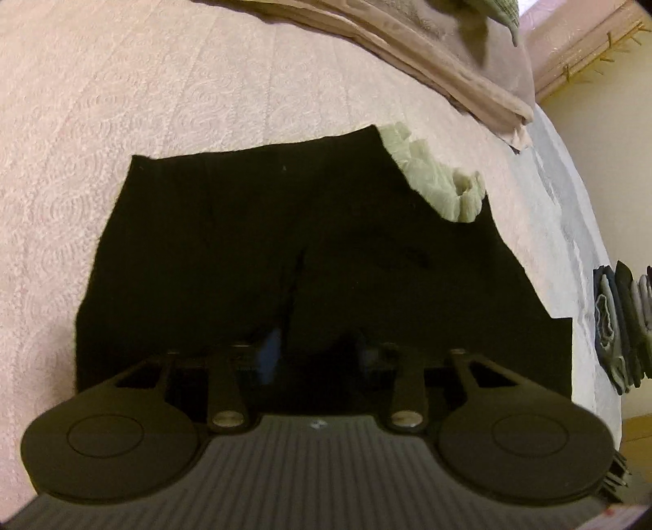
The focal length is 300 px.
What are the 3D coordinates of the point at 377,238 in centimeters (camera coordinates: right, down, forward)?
(3.3, -1.9, 18.7)

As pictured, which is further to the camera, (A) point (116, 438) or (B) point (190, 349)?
(B) point (190, 349)

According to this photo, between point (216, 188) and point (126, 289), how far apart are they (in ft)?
0.224

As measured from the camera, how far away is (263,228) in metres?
0.156

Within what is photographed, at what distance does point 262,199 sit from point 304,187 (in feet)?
0.087

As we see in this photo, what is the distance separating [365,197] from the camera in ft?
0.615

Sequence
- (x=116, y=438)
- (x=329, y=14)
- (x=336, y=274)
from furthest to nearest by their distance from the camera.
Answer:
(x=329, y=14)
(x=336, y=274)
(x=116, y=438)

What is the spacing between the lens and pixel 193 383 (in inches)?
3.37

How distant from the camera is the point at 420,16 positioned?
0.250 meters

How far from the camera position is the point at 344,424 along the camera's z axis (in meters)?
0.063

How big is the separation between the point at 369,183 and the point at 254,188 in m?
0.075

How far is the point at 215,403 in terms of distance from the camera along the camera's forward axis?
68 millimetres

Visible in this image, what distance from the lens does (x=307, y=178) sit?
17.3cm

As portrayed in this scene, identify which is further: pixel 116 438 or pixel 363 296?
pixel 363 296

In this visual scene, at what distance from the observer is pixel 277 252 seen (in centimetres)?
15.7

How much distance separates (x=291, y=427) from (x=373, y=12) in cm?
36.8

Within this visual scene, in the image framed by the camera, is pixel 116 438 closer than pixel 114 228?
Yes

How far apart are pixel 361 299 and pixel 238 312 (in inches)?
2.69

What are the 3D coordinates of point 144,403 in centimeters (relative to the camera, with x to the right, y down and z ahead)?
(-4.6, 3.4, 6.3)

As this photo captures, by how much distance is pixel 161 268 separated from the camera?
0.126 metres

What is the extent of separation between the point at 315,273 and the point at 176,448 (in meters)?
0.120

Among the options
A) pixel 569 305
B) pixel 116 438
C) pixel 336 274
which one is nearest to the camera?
pixel 116 438

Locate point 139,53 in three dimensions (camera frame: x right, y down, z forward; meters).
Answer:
(-0.132, -0.154, 0.146)
